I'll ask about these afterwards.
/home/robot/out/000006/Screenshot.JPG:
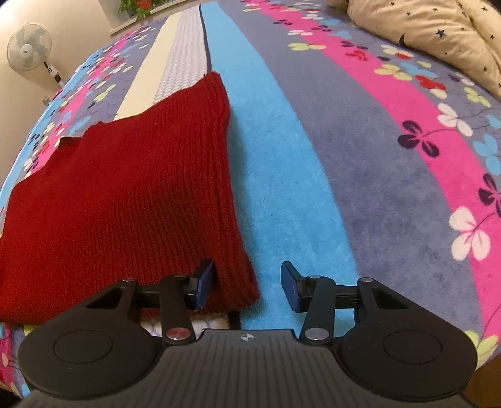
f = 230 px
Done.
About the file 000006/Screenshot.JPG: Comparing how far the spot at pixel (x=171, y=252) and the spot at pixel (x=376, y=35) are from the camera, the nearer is the spot at pixel (x=171, y=252).
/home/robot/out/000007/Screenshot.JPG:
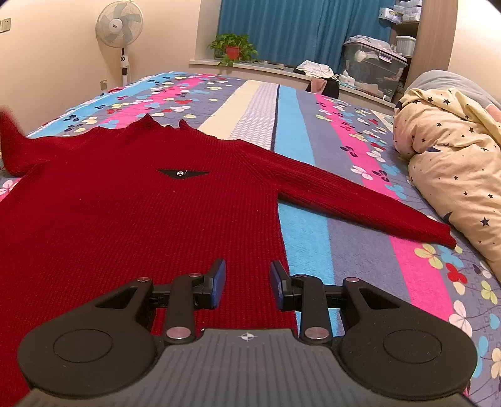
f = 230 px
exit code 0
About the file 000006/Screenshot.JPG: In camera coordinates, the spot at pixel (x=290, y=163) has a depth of 234 mm.
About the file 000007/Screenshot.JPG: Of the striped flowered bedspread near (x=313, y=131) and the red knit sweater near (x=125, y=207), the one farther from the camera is the striped flowered bedspread.
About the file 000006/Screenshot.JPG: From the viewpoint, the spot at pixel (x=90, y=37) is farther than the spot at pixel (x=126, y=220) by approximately 1088 mm.
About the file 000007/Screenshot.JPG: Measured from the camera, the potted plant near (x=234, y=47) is 1751 mm away.
